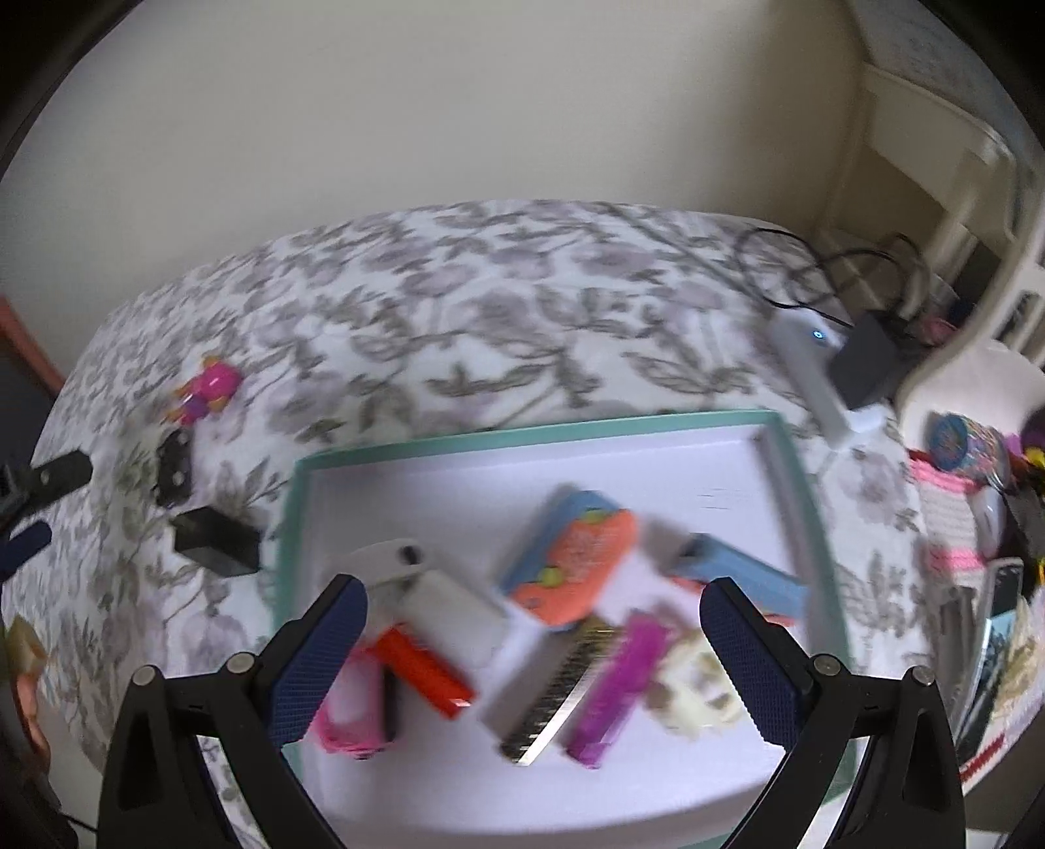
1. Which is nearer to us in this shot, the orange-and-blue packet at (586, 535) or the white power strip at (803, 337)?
orange-and-blue packet
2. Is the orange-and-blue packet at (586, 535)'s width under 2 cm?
no
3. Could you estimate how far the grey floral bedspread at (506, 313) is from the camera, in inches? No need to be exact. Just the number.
12
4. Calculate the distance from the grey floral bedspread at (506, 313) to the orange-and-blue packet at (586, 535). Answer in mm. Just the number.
190
